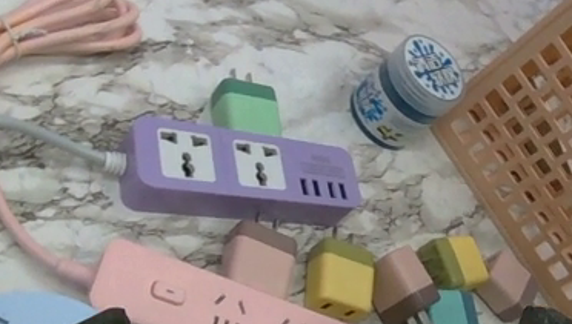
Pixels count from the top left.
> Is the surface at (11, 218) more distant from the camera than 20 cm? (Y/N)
Y
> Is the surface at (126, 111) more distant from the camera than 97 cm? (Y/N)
N
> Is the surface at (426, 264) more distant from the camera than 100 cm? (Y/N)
N
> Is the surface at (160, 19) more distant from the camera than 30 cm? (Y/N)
Y
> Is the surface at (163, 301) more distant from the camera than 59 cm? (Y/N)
N
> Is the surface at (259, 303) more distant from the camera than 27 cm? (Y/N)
Y
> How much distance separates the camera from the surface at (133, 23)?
45.7 cm
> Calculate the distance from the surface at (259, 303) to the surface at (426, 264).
16.7 cm
